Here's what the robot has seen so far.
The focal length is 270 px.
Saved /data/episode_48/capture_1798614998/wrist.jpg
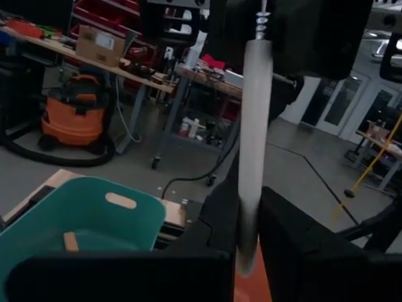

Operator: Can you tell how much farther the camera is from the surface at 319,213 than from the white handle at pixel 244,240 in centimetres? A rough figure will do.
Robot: 281 centimetres.
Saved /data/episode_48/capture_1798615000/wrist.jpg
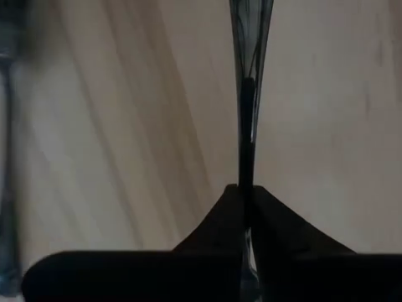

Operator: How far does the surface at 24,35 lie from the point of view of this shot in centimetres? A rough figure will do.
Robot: Approximately 14 centimetres.
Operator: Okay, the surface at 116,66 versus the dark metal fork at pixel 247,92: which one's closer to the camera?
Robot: That would be the dark metal fork at pixel 247,92.
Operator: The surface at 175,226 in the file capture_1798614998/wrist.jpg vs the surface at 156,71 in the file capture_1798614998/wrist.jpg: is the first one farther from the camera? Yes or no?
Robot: No.
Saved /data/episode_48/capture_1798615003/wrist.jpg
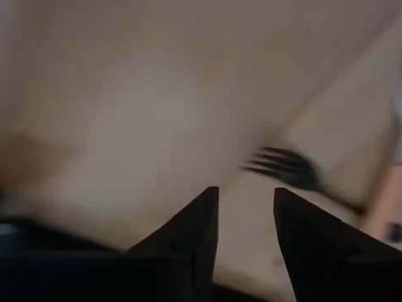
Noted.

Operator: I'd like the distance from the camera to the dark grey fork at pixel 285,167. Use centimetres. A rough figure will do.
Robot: Roughly 18 centimetres.
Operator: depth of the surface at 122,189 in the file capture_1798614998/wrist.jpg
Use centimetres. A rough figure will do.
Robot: That's 54 centimetres.
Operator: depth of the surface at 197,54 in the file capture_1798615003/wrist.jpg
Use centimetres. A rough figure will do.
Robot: It's roughly 13 centimetres from the lens.
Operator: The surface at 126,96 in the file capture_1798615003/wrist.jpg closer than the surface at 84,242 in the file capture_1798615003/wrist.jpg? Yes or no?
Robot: Yes.
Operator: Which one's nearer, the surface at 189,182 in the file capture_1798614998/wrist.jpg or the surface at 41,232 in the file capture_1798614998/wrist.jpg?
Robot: It looks like the surface at 41,232 in the file capture_1798614998/wrist.jpg is nearer.
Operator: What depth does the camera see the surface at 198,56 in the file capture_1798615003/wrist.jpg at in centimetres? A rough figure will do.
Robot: 13 centimetres.
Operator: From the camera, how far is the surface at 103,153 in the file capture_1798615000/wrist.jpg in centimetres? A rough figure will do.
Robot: Approximately 15 centimetres.
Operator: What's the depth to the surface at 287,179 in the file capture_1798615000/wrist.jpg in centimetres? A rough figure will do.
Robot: 14 centimetres or so.
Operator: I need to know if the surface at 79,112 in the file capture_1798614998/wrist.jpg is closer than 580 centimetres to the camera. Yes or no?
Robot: Yes.
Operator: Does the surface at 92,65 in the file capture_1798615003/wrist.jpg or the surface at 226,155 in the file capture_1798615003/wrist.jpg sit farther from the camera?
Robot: The surface at 226,155 in the file capture_1798615003/wrist.jpg is the more distant one.
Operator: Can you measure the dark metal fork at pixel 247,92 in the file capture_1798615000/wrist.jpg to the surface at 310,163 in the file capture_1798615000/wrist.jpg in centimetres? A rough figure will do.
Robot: Roughly 7 centimetres.
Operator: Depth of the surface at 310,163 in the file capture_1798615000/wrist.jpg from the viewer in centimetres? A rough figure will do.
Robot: Maybe 14 centimetres.
